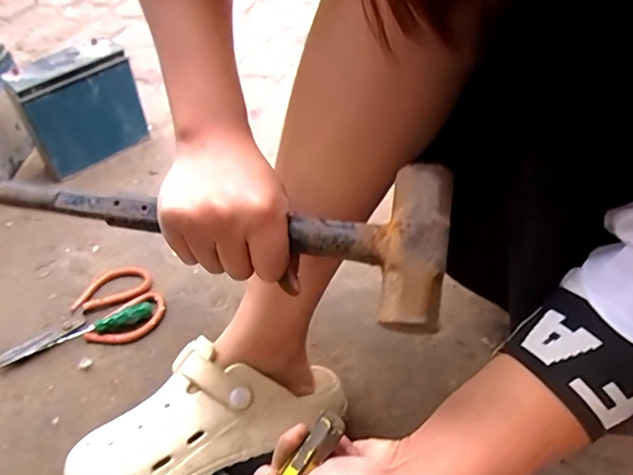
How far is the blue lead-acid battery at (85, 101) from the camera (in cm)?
76.1
